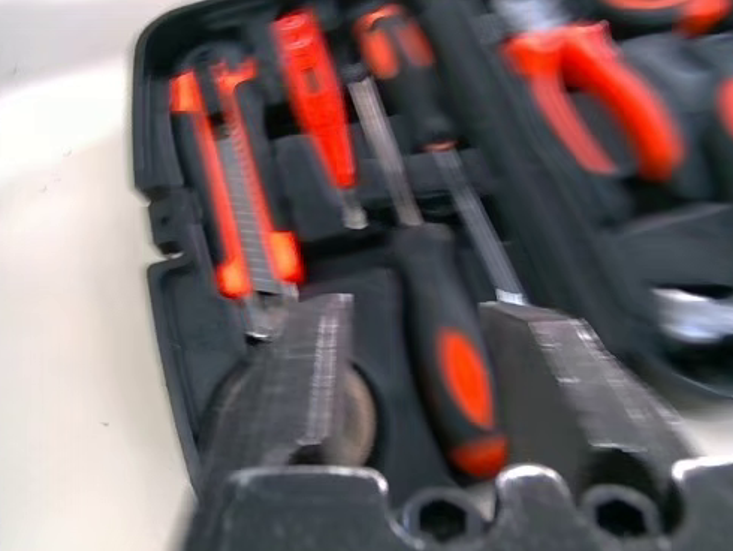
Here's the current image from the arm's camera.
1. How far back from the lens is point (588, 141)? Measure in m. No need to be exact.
approximately 0.24m
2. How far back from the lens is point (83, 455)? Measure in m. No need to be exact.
approximately 0.21m
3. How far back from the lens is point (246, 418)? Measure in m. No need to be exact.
approximately 0.07m
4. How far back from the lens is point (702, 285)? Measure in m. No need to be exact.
approximately 0.20m
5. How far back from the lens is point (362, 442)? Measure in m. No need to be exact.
approximately 0.18m
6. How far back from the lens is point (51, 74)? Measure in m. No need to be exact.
approximately 0.30m
